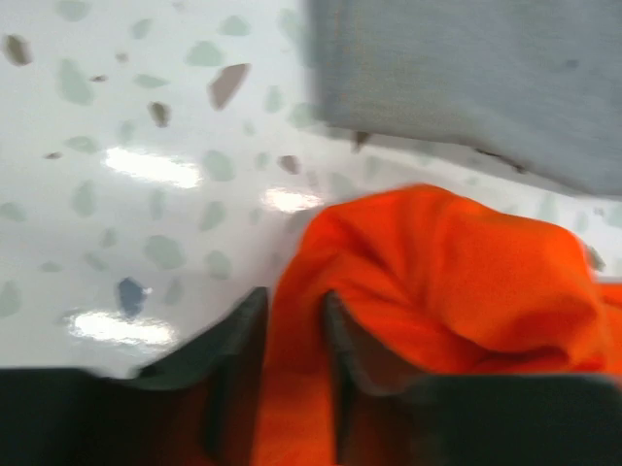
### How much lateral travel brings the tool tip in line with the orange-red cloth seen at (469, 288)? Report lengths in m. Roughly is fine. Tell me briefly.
0.07 m to the right, roughly.

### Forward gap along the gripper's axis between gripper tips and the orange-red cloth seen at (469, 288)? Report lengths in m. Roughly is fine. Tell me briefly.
Roughly 0.01 m ahead of the tips.

